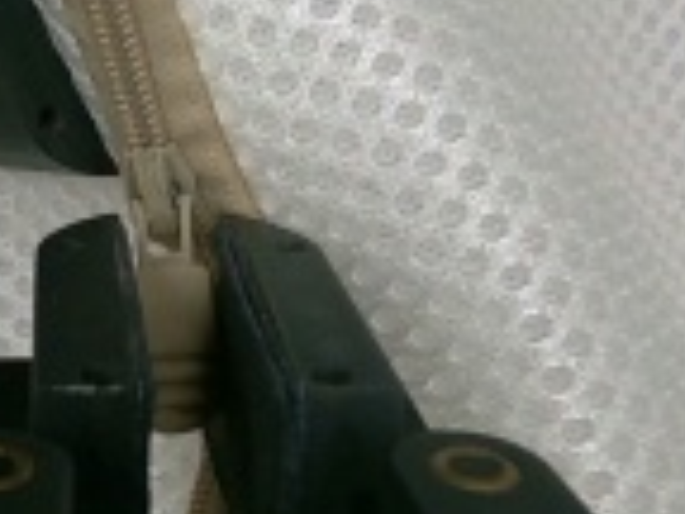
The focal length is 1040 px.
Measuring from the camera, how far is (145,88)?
0.317 ft

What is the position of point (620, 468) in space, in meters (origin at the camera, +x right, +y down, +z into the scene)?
(0.027, 0.021, 0.114)

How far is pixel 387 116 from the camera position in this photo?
10.3 cm

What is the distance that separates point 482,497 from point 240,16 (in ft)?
0.167

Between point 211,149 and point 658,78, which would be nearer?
point 211,149

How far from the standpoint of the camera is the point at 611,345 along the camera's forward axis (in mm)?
118

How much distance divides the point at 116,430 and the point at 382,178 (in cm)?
4.3

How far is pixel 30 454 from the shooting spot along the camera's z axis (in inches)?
2.58

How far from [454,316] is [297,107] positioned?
26 millimetres

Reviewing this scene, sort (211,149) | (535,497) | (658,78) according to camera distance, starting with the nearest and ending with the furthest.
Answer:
(535,497)
(211,149)
(658,78)

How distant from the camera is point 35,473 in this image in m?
0.064

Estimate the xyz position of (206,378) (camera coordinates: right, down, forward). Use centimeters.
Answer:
(-1.2, 1.1, 9.0)

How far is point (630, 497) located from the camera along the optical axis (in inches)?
4.54

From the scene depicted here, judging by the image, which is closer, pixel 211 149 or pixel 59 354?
pixel 59 354

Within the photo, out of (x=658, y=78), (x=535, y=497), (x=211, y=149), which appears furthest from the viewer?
(x=658, y=78)

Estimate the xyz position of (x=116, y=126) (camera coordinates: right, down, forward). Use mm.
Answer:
(-22, -13, 98)

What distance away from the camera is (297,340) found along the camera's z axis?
77mm

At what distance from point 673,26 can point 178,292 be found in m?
0.111

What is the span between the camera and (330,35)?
0.330 feet

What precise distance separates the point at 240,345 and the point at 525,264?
3.7cm

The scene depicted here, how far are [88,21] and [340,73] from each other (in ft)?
0.080

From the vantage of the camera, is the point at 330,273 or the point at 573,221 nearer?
the point at 330,273

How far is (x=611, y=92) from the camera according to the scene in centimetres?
17.0
